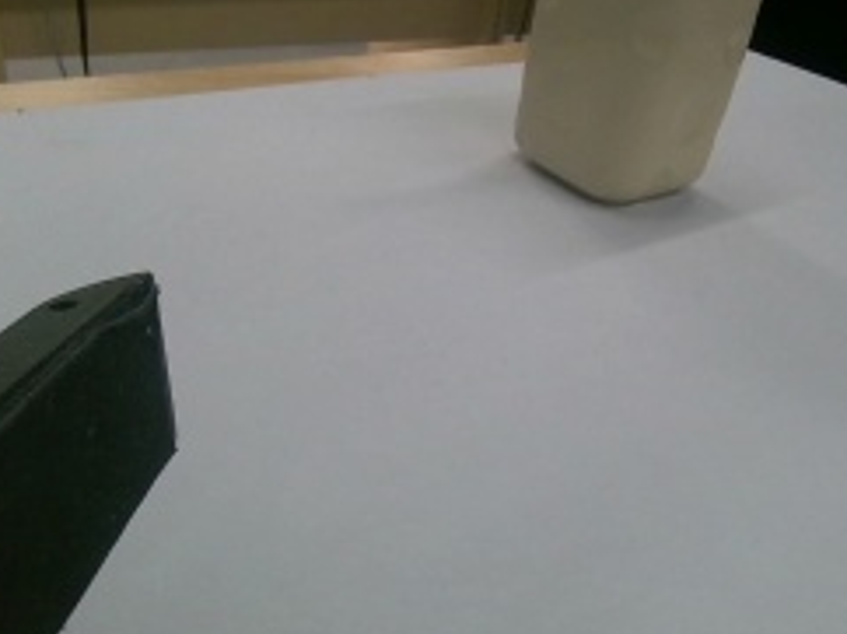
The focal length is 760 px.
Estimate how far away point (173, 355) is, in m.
0.232
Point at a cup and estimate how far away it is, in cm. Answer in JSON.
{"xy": [631, 64], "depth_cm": 32.2}
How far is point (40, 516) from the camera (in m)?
0.068
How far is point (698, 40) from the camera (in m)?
0.323
